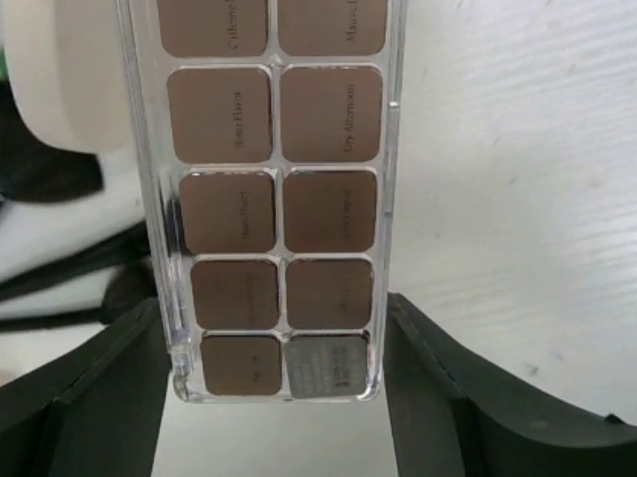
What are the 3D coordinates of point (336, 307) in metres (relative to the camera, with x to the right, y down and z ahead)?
(0.004, 0.015, 0.130)

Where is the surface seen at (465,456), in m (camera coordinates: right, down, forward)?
(0.018, 0.027, 0.075)

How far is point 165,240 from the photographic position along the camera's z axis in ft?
0.41

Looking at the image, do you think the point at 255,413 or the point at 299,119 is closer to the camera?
the point at 299,119

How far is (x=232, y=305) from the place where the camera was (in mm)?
131

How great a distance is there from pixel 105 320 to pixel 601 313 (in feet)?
0.65

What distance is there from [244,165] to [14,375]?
0.754 ft

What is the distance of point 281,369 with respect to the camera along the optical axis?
139 millimetres

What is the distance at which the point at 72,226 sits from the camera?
0.26 metres

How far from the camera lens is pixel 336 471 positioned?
0.26 m

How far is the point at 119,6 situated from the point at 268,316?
6.8 centimetres

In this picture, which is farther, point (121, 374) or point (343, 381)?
point (343, 381)

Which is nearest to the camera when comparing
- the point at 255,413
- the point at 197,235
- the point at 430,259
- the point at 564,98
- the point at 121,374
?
the point at 121,374

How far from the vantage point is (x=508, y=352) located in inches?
9.01

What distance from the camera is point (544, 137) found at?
20.4cm

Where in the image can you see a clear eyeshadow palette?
[264, 121]

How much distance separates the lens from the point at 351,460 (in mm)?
258

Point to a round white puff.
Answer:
[51, 29]

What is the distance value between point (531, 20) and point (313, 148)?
0.12 meters
